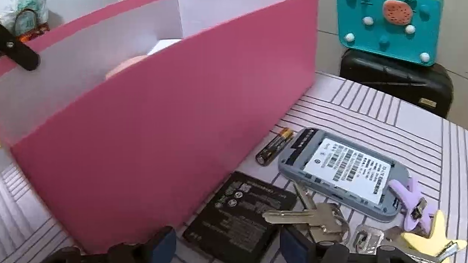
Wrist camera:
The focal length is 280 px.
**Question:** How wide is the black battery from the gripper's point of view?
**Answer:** About 5.1 cm across.

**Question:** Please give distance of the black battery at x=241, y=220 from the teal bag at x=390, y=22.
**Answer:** About 72.9 cm, straight-line.

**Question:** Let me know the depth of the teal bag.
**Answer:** The depth is 57.7 cm.

